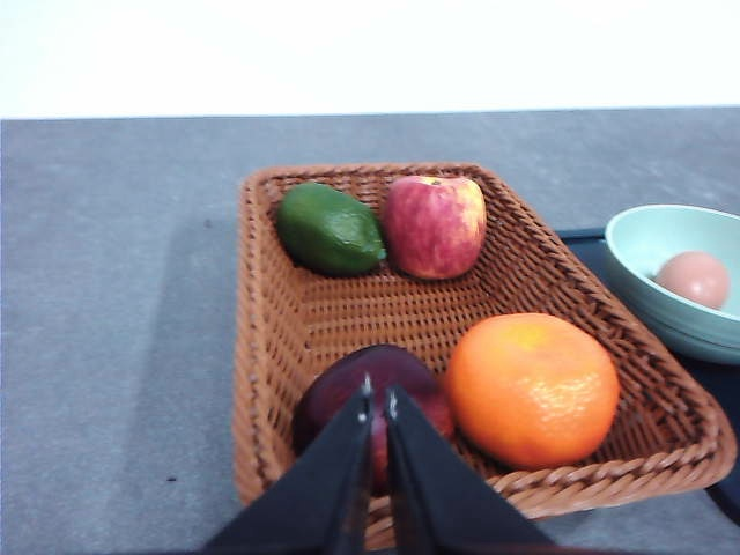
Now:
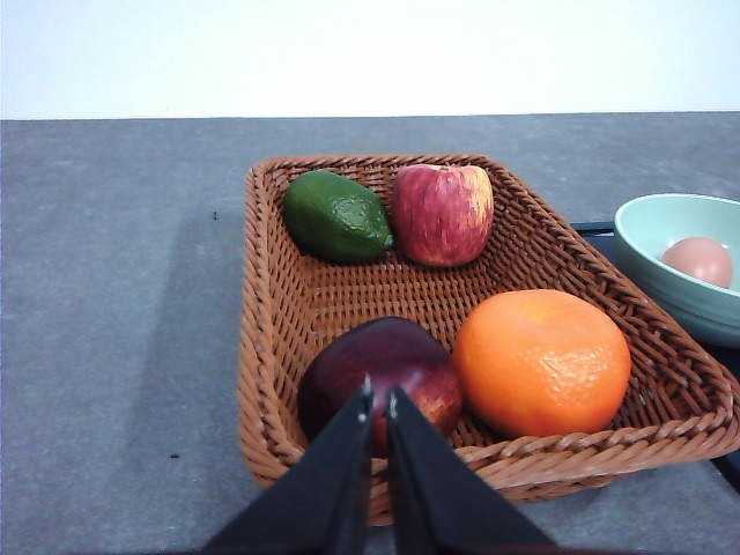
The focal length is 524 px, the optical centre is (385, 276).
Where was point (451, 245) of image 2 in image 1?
[444, 260]
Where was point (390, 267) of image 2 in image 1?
[383, 279]
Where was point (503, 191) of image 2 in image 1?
[496, 202]
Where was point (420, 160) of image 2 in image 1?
[412, 169]
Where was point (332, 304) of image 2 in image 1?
[326, 320]
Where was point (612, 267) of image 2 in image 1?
[602, 287]
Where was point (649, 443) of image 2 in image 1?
[635, 476]
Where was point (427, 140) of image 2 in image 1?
[420, 139]
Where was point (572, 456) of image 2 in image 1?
[561, 491]
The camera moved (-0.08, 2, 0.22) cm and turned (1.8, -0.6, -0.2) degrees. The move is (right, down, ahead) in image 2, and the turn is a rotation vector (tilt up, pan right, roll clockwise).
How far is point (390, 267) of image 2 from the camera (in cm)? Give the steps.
Same point in image 1: (383, 279)
Lens distortion: small
Without the rotation = (383, 279) rotated by (-1.8, 0.6, 0.2) degrees = (388, 295)
Disparity in y = 295 - 267 = 28 px
Pixels from centre = 295 - 276 = 19 px
Depth = (focal length · move down - pixels from centre · move ahead) / disparity = (524 · 2 - 19 · 0.22) / 28 = (1048 - 4.18) / 28 = 1043.82 / 28 = 37.3 cm
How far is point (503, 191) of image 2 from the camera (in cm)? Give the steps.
Same point in image 1: (496, 202)
Lens distortion: small
Without the rotation = (496, 202) rotated by (-1.8, 0.6, 0.2) degrees = (502, 219)
Disparity in y = 219 - 191 = 28 px
Pixels from centre = 219 - 276 = -57 px
Depth = (focal length · move down - pixels from centre · move ahead) / disparity = (524 · 2 - (-57) · 0.22) / 28 = (1048 - (-12.54)) / 28 = 1060.54 / 28 = 37.9 cm
